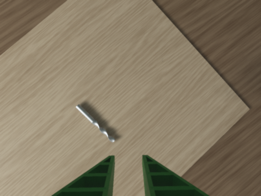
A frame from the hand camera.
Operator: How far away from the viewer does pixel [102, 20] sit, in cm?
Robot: 21.3 centimeters
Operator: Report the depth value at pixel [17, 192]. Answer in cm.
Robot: 19.8 centimeters
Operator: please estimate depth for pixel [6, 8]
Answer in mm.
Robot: 209 millimeters
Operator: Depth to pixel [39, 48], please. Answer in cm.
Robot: 20.7 centimeters
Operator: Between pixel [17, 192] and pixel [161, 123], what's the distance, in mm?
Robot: 187 millimeters
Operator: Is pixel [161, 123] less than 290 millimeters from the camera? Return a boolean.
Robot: true
